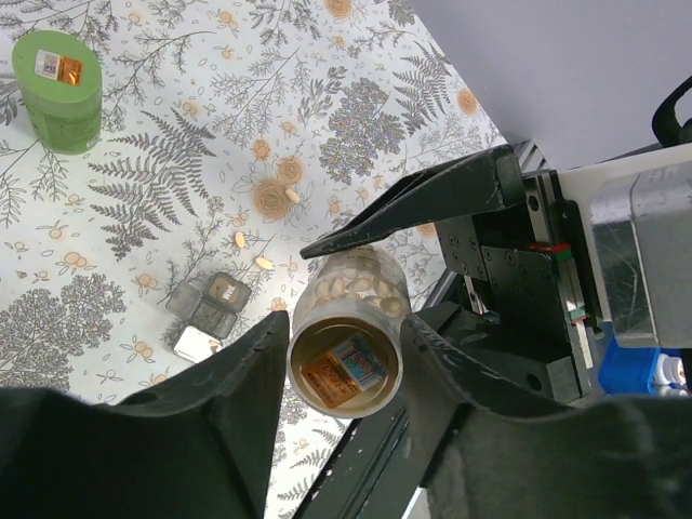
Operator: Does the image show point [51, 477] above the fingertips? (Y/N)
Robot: N.
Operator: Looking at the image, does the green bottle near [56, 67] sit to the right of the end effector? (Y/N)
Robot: N.
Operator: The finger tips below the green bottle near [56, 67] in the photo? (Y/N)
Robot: Y.
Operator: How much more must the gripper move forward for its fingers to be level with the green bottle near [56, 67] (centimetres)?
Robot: 19 cm.
